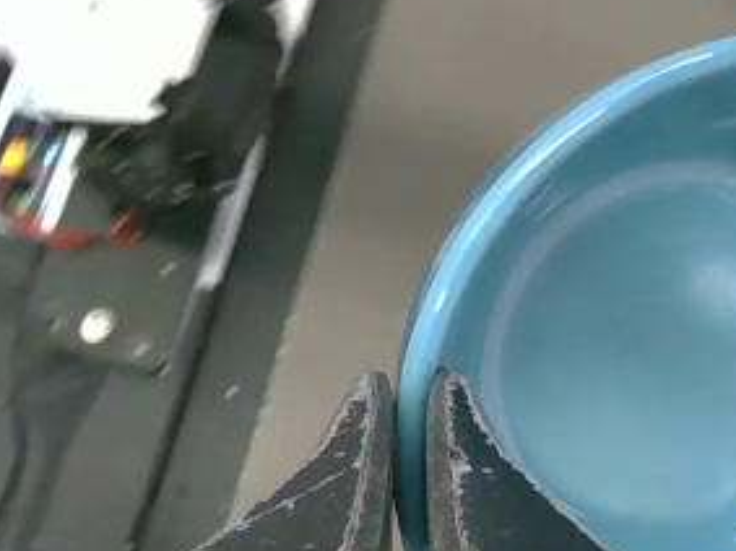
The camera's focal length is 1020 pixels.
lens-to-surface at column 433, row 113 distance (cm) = 54.9
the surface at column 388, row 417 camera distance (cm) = 12.4
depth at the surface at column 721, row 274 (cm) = 17.8
